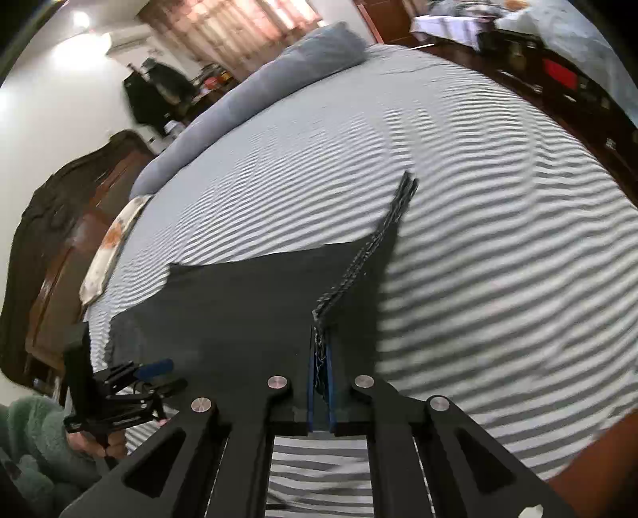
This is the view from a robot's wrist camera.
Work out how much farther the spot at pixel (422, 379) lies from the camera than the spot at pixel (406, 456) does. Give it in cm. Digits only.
11.4
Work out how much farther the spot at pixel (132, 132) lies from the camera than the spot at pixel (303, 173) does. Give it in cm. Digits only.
110.7
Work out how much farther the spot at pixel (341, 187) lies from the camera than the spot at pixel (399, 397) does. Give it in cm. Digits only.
24.9
